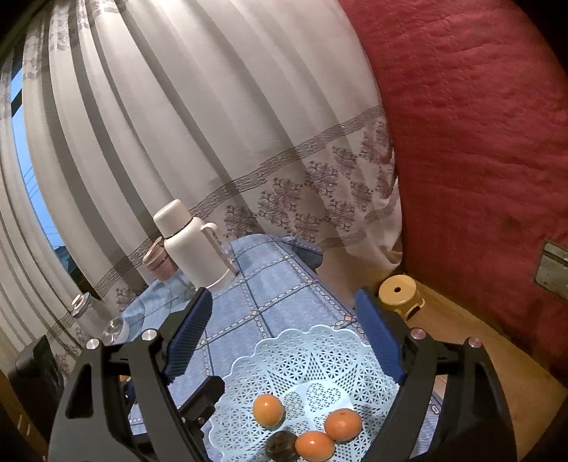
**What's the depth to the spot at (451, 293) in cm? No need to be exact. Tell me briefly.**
I'd say 79 cm.

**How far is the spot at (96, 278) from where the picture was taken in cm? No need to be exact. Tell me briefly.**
It's about 57 cm away.

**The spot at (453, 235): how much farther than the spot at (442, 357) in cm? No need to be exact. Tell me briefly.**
Estimated 65 cm.

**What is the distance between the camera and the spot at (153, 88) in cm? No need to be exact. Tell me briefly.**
About 53 cm from the camera.

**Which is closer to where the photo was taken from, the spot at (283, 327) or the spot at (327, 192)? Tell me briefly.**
It looks like the spot at (283, 327) is nearer.

